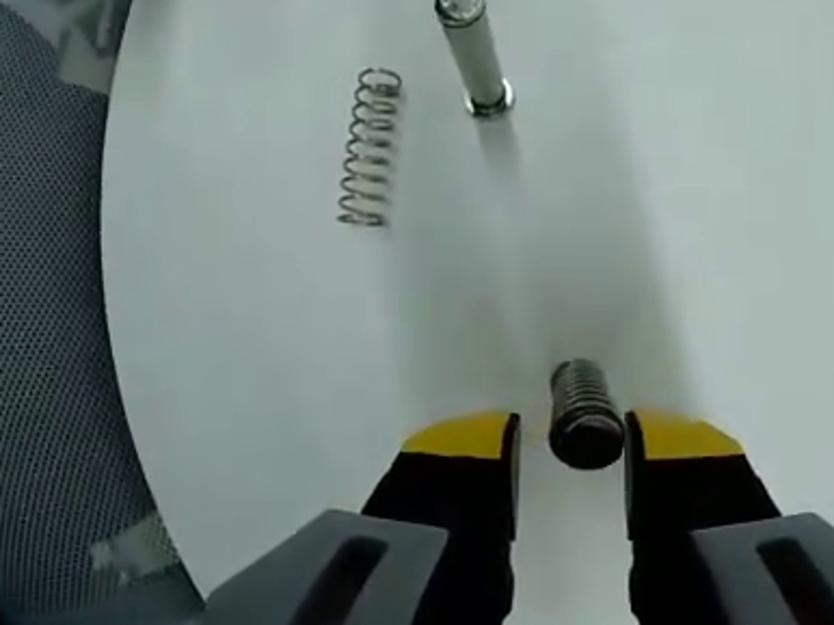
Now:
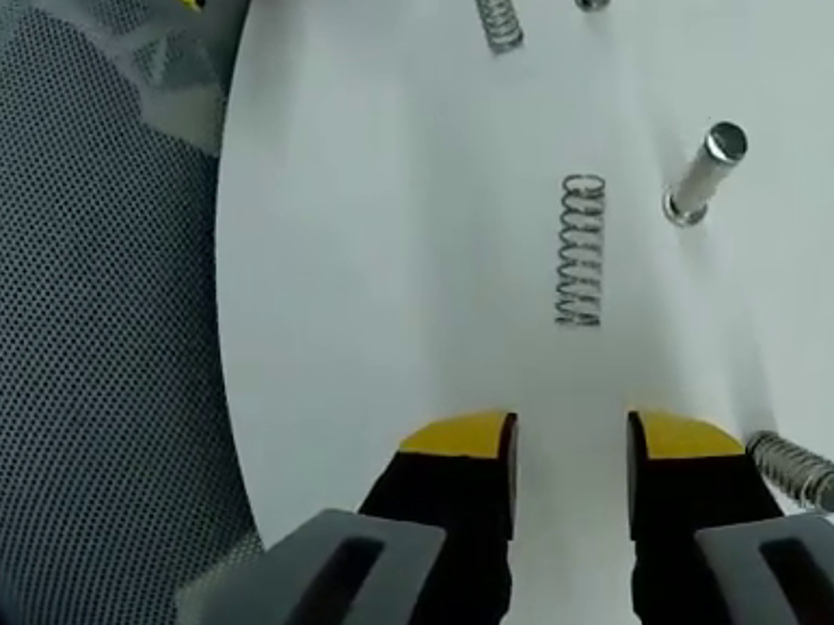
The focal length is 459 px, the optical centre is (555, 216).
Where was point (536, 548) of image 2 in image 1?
[342, 466]
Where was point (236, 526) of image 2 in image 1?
[123, 449]
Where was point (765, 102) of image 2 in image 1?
out of view
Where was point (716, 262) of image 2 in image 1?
[520, 156]
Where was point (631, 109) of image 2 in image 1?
hidden
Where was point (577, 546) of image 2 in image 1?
[380, 468]
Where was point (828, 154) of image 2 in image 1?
[676, 42]
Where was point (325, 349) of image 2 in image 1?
[170, 260]
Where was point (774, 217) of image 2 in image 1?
[597, 107]
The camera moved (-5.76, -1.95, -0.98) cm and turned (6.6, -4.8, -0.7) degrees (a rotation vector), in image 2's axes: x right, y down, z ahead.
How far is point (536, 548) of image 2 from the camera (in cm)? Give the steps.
In image 1: (342, 466)
Lens distortion: too large to triangulate
Estimated depth ≈ 13.4 cm
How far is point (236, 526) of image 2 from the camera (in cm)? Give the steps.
In image 1: (123, 449)
Lens distortion: too large to triangulate
Estimated depth ≈ 14.5 cm
